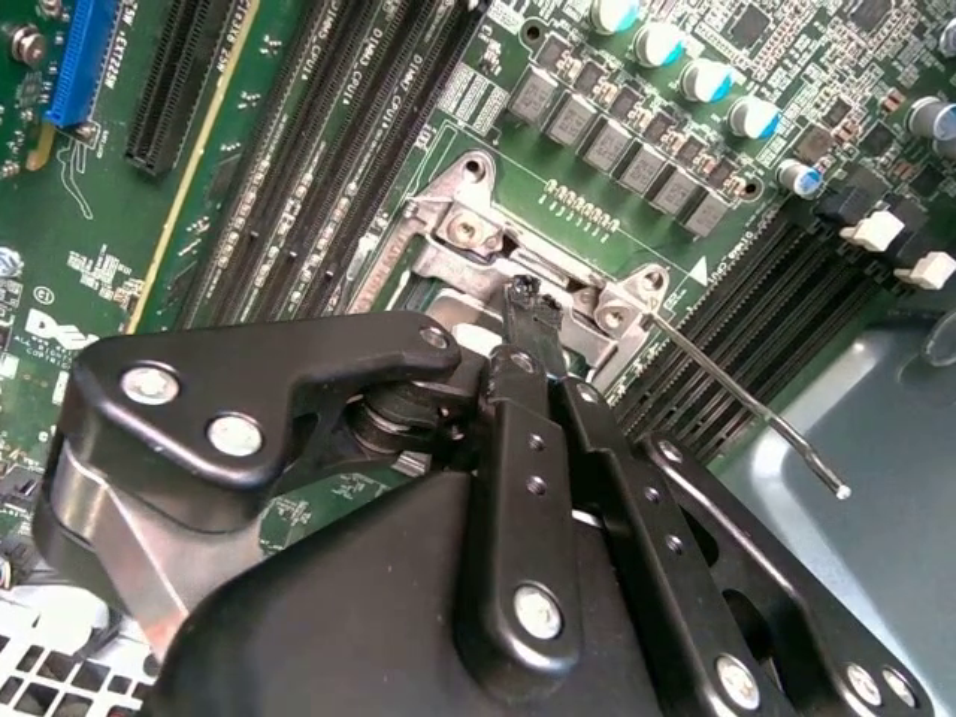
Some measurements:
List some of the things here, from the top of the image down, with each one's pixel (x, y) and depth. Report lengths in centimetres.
blue connector: [93, 24], 12.1 cm
black expansion slot: [193, 32], 12.4 cm
black memory slot: [457, 33], 12.8 cm
black memory slot: [402, 41], 12.8 cm
silver cylindrical capacitor: [656, 44], 12.4 cm
silver cylindrical capacitor: [704, 79], 12.7 cm
silver cylindrical capacitor: [752, 117], 13.1 cm
silver cylindrical capacitor: [932, 118], 13.4 cm
black memory slot: [303, 138], 13.8 cm
silver cylindrical capacitor: [944, 150], 14.0 cm
green motherboard: [166, 165], 13.6 cm
silver cylindrical capacitor: [796, 177], 13.8 cm
white plastic connector: [879, 230], 13.4 cm
white plastic connector: [932, 271], 14.0 cm
black expansion slot: [798, 286], 15.8 cm
black expansion slot: [203, 295], 15.4 cm

